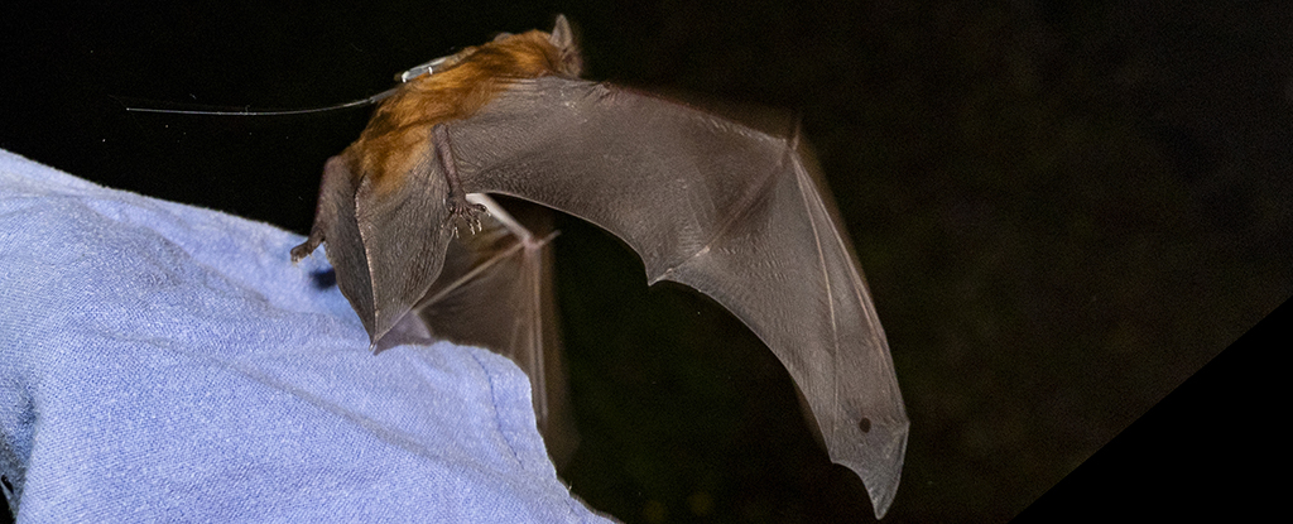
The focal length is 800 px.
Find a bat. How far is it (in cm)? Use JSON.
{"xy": [623, 188], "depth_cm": 17.8}
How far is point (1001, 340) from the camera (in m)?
0.187
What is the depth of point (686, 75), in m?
0.205
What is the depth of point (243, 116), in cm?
19.9
